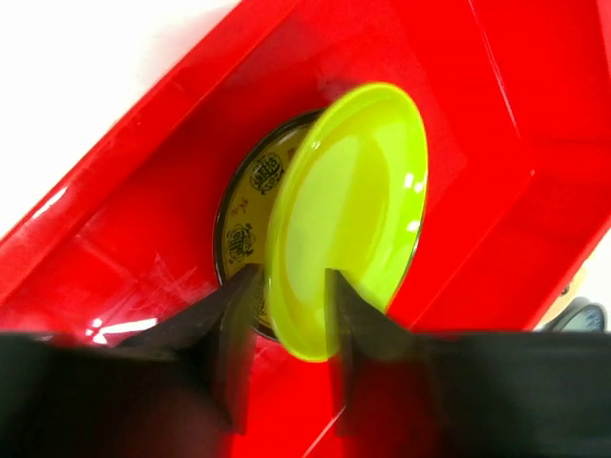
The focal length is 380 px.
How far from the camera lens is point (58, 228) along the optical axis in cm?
11.5

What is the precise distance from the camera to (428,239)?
301mm

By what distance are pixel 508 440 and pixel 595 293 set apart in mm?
580

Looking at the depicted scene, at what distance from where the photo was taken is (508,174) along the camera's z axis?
32.6 cm

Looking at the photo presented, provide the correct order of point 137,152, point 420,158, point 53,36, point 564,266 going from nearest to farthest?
point 137,152, point 53,36, point 420,158, point 564,266

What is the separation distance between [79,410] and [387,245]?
0.685ft

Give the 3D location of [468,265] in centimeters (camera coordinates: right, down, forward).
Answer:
(14.2, 2.9, 32.7)

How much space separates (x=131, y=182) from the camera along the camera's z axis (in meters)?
0.186

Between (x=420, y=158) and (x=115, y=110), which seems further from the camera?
(x=420, y=158)

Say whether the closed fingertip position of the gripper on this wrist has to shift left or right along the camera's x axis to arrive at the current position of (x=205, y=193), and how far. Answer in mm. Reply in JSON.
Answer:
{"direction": "left", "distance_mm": 49}

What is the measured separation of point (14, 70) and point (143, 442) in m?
0.170

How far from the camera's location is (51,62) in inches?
6.36

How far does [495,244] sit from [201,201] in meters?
0.254

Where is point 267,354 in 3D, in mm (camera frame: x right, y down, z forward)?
(-26, 83, 256)

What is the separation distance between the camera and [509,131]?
0.310 metres

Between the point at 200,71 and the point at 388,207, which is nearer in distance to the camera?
the point at 200,71

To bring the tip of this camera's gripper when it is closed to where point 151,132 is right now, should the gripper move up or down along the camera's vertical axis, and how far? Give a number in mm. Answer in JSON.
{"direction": "up", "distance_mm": 49}

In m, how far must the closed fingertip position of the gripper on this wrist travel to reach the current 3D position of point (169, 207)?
0.088

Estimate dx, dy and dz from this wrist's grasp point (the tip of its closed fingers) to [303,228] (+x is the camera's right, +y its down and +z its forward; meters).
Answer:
(0.005, -0.019, 0.049)

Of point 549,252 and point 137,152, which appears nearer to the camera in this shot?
point 137,152

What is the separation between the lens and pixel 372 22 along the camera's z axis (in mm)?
225

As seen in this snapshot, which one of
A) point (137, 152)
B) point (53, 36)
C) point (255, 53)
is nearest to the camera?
point (137, 152)

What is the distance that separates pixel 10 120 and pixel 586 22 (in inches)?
12.45

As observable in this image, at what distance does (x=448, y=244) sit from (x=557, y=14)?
0.173 meters

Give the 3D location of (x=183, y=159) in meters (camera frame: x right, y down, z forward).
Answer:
(-0.064, -0.038, 0.196)

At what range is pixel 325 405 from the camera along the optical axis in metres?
0.297

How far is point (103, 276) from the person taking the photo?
0.193 metres
